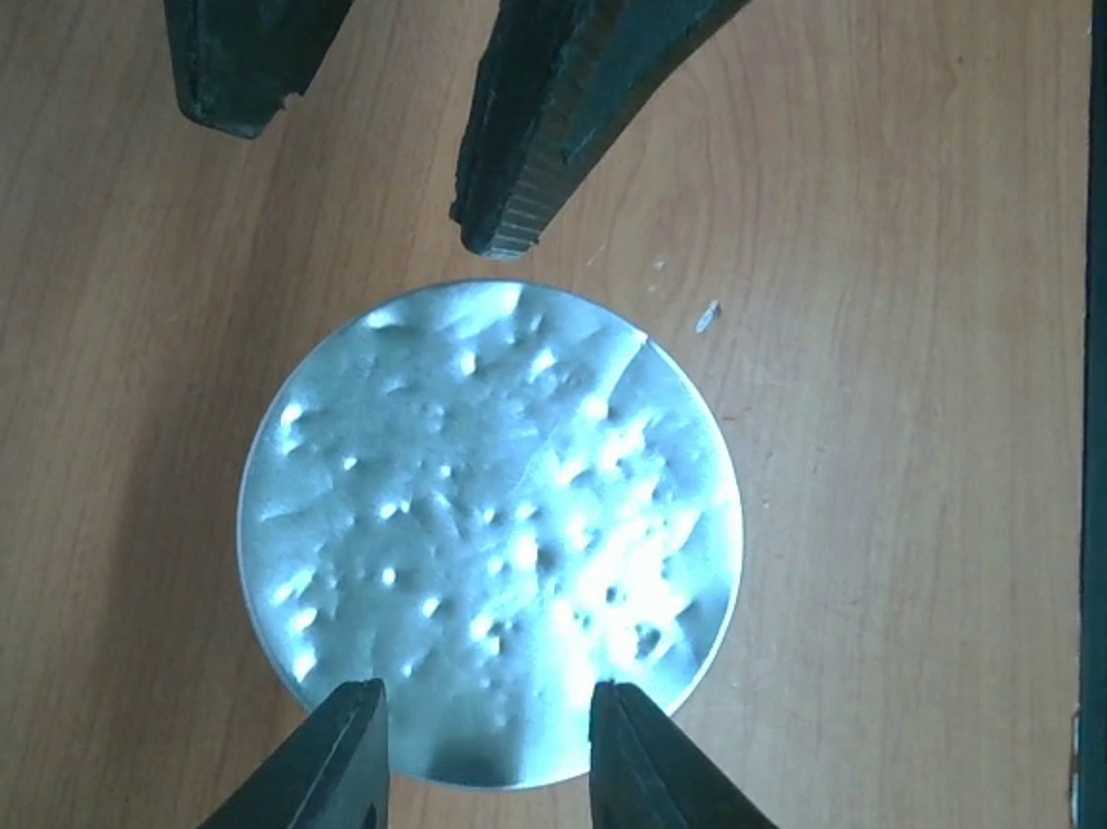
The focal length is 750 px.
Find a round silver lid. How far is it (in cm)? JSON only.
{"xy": [488, 524], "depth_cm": 12.0}
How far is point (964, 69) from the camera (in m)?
0.227
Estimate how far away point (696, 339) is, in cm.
20.2
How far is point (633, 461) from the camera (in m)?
0.125
